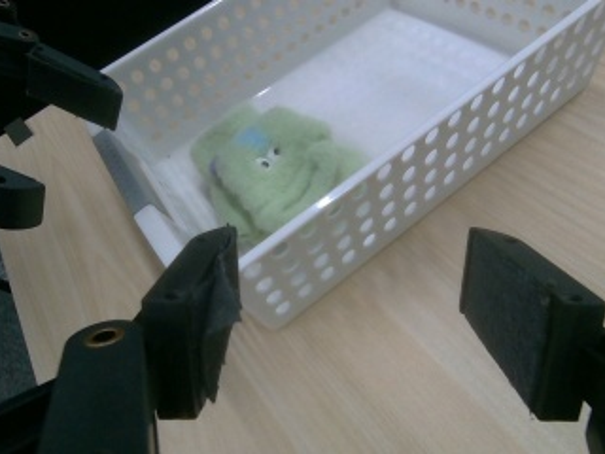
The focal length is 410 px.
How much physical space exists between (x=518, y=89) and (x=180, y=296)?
21.1cm

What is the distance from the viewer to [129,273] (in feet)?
0.947

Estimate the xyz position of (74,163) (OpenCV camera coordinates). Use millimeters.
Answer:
(-206, -57, 376)

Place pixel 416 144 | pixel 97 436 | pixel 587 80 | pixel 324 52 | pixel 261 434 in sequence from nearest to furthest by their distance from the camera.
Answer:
pixel 97 436 → pixel 416 144 → pixel 261 434 → pixel 587 80 → pixel 324 52

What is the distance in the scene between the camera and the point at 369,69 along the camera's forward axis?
0.337m

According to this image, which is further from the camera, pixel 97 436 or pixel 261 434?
pixel 261 434

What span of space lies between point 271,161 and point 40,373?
0.199 meters

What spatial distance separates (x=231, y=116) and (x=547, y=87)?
196mm

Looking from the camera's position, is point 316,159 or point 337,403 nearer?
point 337,403

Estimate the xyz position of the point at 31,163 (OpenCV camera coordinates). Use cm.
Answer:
(-25.9, -6.0, 39.6)

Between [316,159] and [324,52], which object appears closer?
[316,159]

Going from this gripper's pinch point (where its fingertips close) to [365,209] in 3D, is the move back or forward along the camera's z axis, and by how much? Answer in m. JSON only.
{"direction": "forward", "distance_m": 0.088}

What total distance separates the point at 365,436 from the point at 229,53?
0.284 m

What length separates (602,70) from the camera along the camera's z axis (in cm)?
27.1

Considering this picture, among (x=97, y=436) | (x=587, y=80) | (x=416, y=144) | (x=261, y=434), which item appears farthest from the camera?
(x=587, y=80)

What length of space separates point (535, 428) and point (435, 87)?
0.232 metres

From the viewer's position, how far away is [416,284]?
22.7 centimetres

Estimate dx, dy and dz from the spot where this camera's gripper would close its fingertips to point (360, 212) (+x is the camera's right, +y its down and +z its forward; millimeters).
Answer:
(16, -13, 88)

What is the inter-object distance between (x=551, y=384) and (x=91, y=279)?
0.978 feet

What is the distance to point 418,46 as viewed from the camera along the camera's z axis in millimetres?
336

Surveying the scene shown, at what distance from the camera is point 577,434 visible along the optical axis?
0.562ft

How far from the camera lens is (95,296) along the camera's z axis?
28.6cm

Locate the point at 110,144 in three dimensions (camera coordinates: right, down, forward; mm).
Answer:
(-109, -47, 236)

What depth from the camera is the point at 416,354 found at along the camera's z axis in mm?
207

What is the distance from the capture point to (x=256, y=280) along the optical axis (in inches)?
7.24

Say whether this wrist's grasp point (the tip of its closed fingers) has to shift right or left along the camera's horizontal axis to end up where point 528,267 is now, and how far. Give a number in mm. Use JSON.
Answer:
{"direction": "right", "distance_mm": 30}

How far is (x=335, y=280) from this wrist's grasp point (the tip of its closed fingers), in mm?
121
